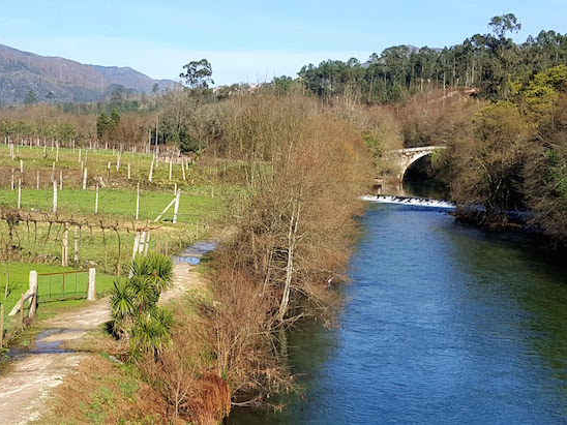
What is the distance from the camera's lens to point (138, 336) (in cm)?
2306

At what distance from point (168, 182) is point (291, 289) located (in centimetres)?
4157

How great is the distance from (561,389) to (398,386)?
612 centimetres

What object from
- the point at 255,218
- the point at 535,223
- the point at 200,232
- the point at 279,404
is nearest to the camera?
the point at 279,404

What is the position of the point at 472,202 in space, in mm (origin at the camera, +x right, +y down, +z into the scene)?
(17898, -981, 67063)

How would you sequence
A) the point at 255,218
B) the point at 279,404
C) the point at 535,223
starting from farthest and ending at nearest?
the point at 535,223 → the point at 255,218 → the point at 279,404

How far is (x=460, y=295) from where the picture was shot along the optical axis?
130ft

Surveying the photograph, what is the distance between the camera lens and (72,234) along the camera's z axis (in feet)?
149

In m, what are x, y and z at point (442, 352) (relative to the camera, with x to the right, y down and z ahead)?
(6.79, 5.98, 30.27)

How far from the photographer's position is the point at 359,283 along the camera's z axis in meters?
40.9

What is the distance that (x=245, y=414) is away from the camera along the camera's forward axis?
23.4 meters

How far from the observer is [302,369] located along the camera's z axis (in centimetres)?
2777

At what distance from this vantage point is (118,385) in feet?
71.2

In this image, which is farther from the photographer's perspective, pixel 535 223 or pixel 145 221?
pixel 535 223

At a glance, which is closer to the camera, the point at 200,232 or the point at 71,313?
the point at 71,313

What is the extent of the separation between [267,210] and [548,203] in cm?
2753

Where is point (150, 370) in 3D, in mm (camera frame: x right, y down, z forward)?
(-4184, 4982, 22266)

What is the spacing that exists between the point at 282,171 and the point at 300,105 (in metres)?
30.4

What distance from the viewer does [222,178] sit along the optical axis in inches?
1978

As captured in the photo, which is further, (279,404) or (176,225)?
(176,225)

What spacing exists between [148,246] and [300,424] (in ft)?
62.8

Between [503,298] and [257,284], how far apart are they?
15.5 metres

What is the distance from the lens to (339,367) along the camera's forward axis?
28.1m
